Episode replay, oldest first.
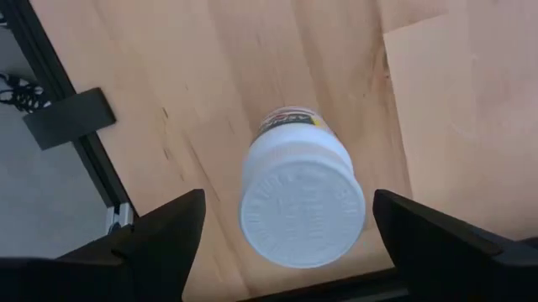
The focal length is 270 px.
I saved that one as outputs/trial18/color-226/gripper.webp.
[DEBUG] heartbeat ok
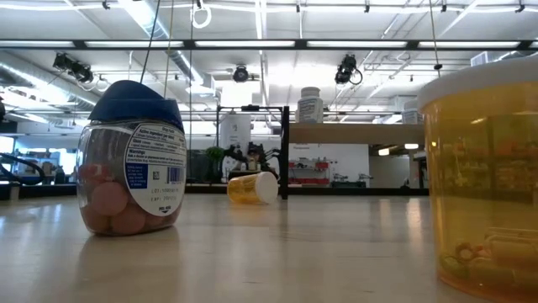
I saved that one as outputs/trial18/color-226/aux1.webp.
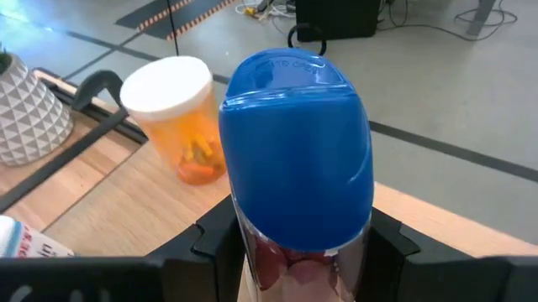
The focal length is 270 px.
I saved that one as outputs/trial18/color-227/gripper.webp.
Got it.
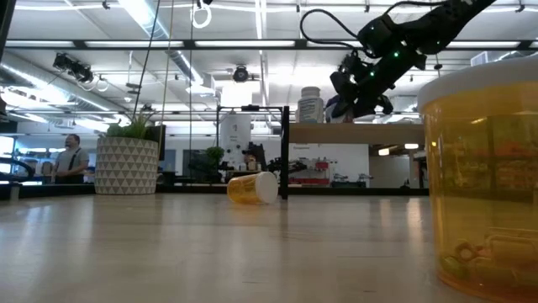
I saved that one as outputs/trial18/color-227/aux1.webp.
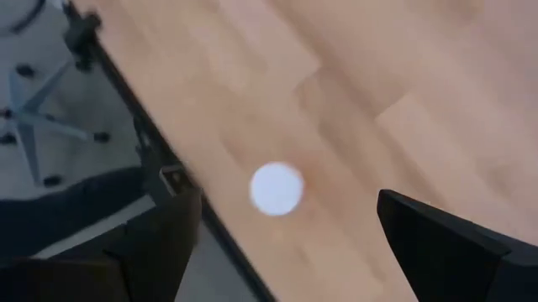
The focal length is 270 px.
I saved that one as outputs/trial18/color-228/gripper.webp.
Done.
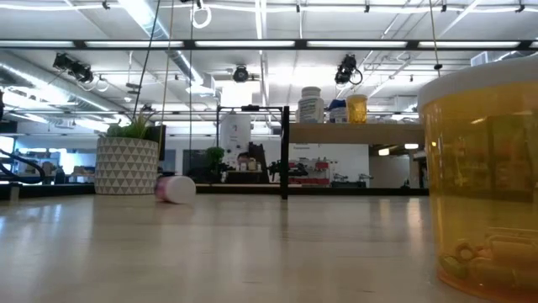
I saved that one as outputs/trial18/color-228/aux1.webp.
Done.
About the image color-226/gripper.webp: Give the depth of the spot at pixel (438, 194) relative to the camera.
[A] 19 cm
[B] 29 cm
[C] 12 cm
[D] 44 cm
[A]
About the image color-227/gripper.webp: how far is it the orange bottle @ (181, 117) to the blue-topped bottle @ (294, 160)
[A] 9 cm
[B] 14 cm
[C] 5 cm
[A]
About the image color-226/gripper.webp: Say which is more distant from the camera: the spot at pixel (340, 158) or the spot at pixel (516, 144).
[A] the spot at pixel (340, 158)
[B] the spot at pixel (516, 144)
[B]
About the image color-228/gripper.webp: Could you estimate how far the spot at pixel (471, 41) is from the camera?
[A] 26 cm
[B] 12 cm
[A]
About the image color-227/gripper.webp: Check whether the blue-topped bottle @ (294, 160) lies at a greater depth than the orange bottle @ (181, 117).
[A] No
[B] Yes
[A]
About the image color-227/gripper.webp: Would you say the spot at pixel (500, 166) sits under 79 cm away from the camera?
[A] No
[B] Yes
[A]
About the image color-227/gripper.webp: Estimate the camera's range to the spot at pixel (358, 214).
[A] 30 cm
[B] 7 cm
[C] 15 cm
[B]
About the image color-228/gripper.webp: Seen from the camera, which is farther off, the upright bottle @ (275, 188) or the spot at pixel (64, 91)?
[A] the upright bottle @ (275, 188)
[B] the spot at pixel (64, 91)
[B]
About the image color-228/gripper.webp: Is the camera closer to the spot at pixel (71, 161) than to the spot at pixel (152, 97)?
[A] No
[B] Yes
[A]
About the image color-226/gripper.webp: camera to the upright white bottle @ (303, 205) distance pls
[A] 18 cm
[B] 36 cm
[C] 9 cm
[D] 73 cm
[C]
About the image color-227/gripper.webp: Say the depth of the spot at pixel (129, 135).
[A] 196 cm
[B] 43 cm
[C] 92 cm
[B]
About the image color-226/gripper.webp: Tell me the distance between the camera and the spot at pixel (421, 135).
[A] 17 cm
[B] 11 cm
[A]
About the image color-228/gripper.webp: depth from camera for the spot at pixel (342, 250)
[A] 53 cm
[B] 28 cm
[B]
